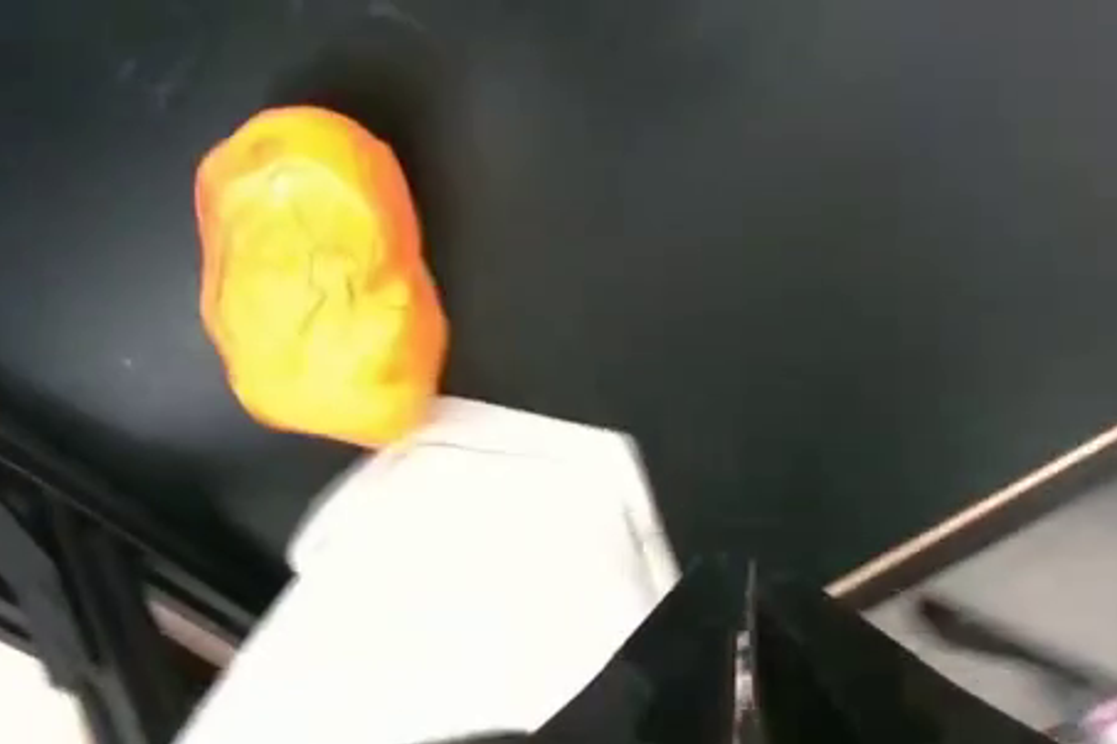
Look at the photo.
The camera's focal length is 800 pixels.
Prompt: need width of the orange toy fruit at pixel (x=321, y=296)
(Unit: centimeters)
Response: 5.2cm.

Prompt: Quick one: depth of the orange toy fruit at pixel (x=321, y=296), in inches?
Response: 7.2in.

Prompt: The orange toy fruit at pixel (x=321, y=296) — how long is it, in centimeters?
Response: 8.1cm.

